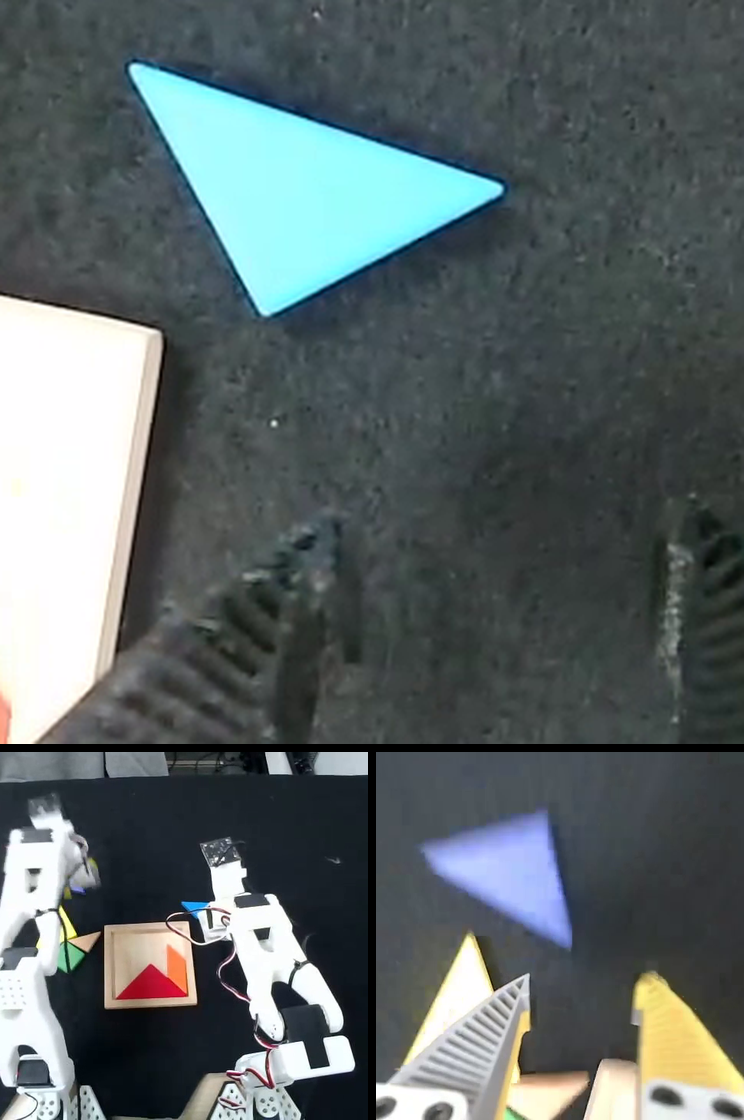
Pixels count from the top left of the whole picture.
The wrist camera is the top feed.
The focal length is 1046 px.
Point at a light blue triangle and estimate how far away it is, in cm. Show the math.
Pixel: (304, 190)
Edge pixels: (256, 308), (318, 122)
Span in pixels = √((318 − 256)² + (308 − 122)²) = 196 px
Actual span ≈ 2.4 cm
Depth = focal length × actual span / span in pixels = 1046 × 2.4 / 196 = 12.8 cm
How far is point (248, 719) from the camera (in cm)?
9.2
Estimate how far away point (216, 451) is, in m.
0.14
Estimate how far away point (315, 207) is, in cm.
13.0
